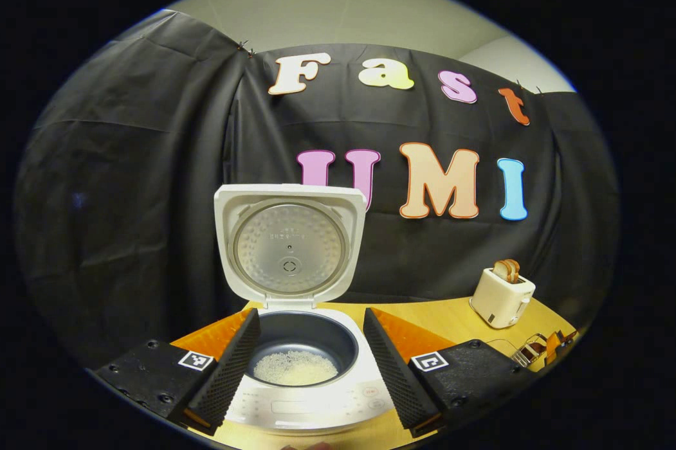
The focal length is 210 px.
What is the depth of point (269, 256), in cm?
32.2
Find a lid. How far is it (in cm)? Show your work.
Pixel: (290, 225)
Opposite edges: (219, 246), (359, 246)
Size in the image = 359 - 219 = 140 px
True size ≈ 22.2 cm
Depth = focal length * true size / size in the image = 210 * 22.2 / 140 = 33.3 cm
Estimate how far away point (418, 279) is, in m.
0.674
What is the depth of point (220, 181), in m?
0.698
